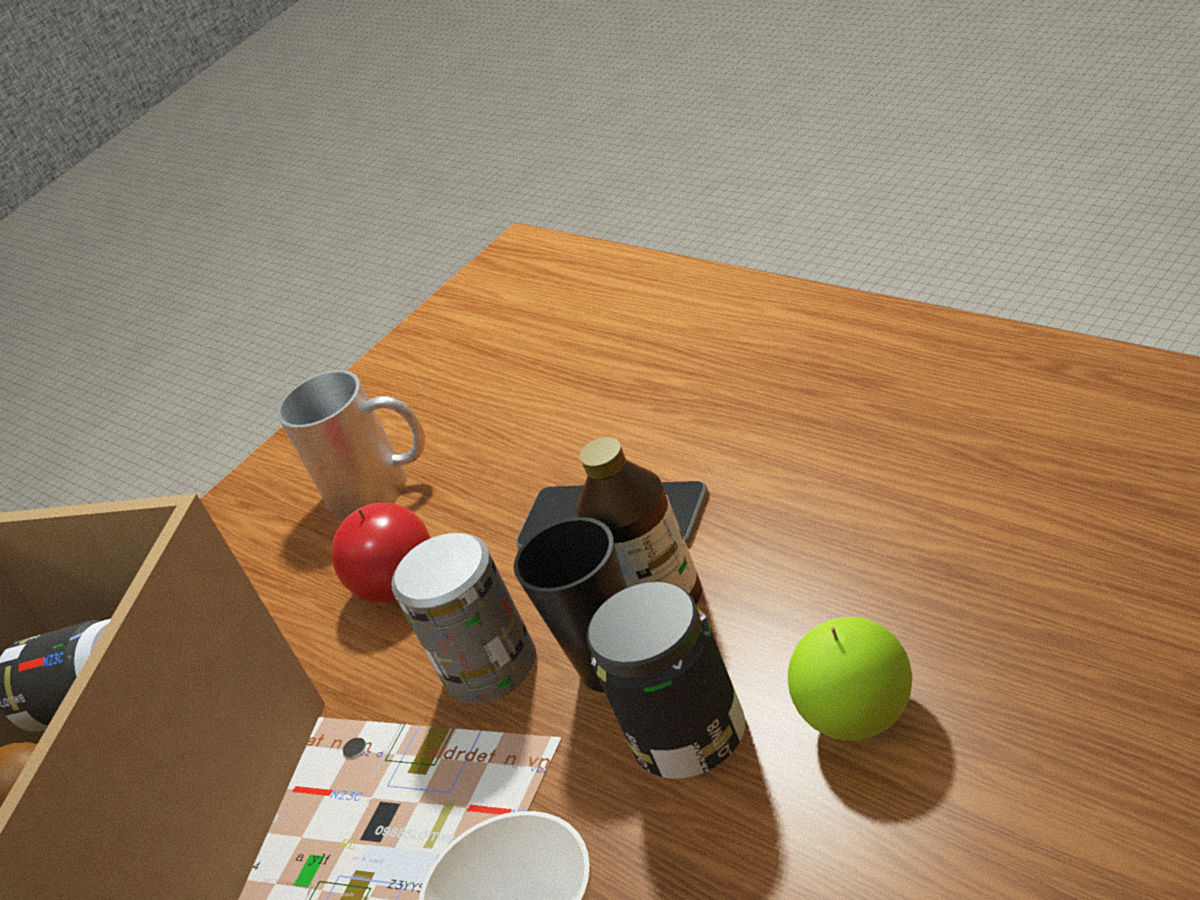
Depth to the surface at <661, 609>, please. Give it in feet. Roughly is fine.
4

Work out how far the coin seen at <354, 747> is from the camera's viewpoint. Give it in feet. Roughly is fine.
4

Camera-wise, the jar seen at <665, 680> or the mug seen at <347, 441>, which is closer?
jar

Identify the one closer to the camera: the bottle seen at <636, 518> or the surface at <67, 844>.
surface at <67, 844>

